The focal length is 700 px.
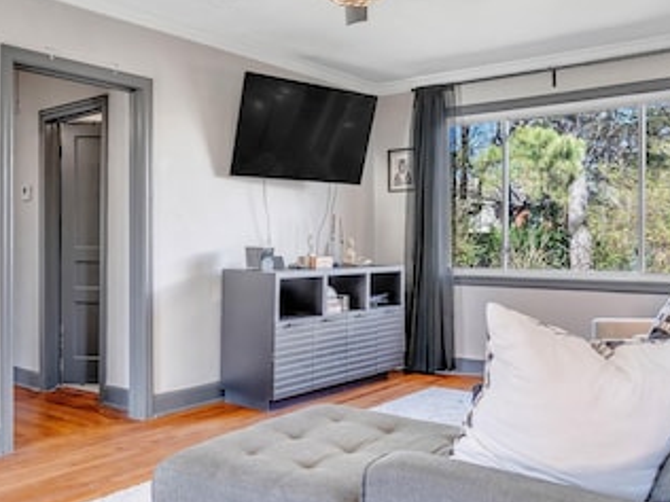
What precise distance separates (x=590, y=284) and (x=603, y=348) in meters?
3.17

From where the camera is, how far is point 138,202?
4287 millimetres

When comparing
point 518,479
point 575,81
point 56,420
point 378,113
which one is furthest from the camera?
point 378,113

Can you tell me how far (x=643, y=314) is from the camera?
190 inches

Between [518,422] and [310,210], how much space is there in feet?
13.6

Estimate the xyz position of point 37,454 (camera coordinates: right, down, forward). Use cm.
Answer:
(-150, 101, 362)

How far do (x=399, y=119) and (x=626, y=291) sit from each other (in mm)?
2328

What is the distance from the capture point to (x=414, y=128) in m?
5.84

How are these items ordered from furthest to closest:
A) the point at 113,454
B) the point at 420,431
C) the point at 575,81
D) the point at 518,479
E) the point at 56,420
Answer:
the point at 575,81
the point at 56,420
the point at 113,454
the point at 420,431
the point at 518,479

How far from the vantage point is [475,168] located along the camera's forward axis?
5.73 meters

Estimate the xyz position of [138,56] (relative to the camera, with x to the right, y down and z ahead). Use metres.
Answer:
(-1.20, -1.19, 4.18)

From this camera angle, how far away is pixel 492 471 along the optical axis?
4.92ft

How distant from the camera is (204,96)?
182 inches

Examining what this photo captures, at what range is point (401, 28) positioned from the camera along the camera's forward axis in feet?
14.8

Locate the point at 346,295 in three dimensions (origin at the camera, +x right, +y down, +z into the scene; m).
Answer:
(0.09, 0.33, 5.40)

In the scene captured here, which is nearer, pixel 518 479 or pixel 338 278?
pixel 518 479

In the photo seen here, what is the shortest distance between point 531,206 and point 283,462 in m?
4.00

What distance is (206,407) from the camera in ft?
15.1

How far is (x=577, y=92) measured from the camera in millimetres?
5093

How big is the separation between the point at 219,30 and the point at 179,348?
2088 millimetres

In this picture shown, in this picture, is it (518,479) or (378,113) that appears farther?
(378,113)

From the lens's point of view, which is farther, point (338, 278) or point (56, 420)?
point (338, 278)

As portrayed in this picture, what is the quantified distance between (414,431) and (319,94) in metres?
3.41
